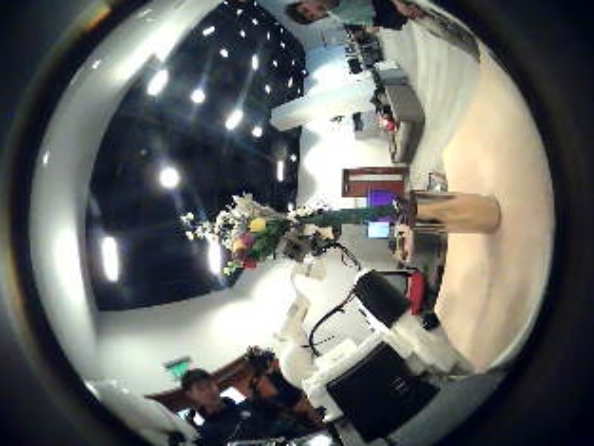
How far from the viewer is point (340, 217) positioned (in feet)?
1.16

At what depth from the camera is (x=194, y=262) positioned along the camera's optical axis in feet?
7.84

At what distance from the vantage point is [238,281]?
9.865 ft

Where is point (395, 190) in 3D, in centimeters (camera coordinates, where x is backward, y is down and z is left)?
(-355.0, -90.1, -280.5)

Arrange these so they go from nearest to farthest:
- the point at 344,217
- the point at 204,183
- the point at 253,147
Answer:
1. the point at 344,217
2. the point at 204,183
3. the point at 253,147

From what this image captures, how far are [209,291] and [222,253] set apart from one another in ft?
3.01

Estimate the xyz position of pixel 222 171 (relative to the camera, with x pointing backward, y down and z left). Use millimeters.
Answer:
(-2700, -1076, 1549)

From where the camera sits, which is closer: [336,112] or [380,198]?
[380,198]

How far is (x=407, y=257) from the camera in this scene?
1.16m

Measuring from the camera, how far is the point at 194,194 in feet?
7.46

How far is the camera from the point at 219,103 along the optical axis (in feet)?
7.30

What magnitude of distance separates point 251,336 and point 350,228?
94.91 inches

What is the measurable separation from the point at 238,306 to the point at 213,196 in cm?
217.2

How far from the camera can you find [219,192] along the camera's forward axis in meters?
2.71

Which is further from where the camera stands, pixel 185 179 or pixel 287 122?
pixel 287 122

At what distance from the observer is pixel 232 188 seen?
116.91 inches

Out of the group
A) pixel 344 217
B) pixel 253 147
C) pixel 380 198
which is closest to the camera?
pixel 344 217

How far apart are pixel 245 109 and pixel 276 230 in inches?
154.55

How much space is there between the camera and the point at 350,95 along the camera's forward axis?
2539 mm

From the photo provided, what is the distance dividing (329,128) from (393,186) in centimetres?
288.7

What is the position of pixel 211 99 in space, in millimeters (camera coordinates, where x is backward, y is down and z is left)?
(-2058, -2573, 1758)

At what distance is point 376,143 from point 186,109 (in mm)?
4904

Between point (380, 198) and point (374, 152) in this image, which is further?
point (374, 152)
